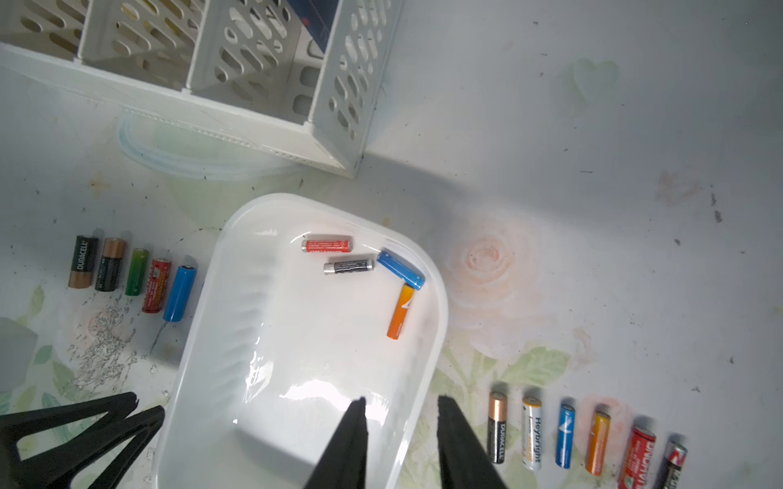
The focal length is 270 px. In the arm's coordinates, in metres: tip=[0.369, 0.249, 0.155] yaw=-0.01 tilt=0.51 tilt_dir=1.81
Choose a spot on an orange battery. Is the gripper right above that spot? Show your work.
Orange battery: pixel (406, 296)
Going straight down, the gripper lands at: (417, 319)
Gap right in the image ≈ -0.008 m
Gap up in the image ≈ 0.019 m
Image right, in the arm's axes = (cos(yaw), sin(yaw)) = (cos(-0.01), sin(-0.01)) = (1.000, -0.010)
Image up, in the arm's axes = (-sin(yaw), cos(yaw)) = (0.010, 1.000)
Move = gap right * image right + gap up * image up = -0.008 * (1.000, -0.010) + 0.019 * (0.010, 1.000) = (-0.008, 0.019) m
Goal = tip + move = (0.369, 0.249) + (-0.008, 0.019) = (0.361, 0.268) m
Distance to move = sqrt((-0.008)^2 + 0.019^2) = 0.021 m
Lined up (within 0.02 m)? 0.021 >= 0.02, so no
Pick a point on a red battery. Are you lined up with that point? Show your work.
Red battery: pixel (161, 265)
Going straight down, the gripper lands at: (417, 319)
Gap right in the image ≈ -0.243 m
Gap up in the image ≈ 0.040 m
Image right, in the arm's axes = (cos(yaw), sin(yaw)) = (cos(-0.01), sin(-0.01)) = (1.000, -0.010)
Image up, in the arm's axes = (-sin(yaw), cos(yaw)) = (0.010, 1.000)
Move = gap right * image right + gap up * image up = -0.243 * (1.000, -0.010) + 0.040 * (0.010, 1.000) = (-0.243, 0.042) m
Goal = tip + move = (0.369, 0.249) + (-0.243, 0.042) = (0.126, 0.291) m
Distance to move = sqrt((-0.243)^2 + 0.042^2) = 0.247 m
Lined up (within 0.02 m)? 0.247 >= 0.02, so no
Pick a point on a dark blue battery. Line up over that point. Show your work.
Dark blue battery: pixel (186, 272)
Going straight down, the gripper lands at: (417, 319)
Gap right in the image ≈ -0.215 m
Gap up in the image ≈ 0.035 m
Image right, in the arm's axes = (cos(yaw), sin(yaw)) = (cos(-0.01), sin(-0.01)) = (1.000, -0.010)
Image up, in the arm's axes = (-sin(yaw), cos(yaw)) = (0.010, 1.000)
Move = gap right * image right + gap up * image up = -0.215 * (1.000, -0.010) + 0.035 * (0.010, 1.000) = (-0.215, 0.037) m
Goal = tip + move = (0.369, 0.249) + (-0.215, 0.037) = (0.154, 0.286) m
Distance to move = sqrt((-0.215)^2 + 0.037^2) = 0.218 m
Lined up before moving (within 0.02 m)? 0.218 >= 0.02, so no
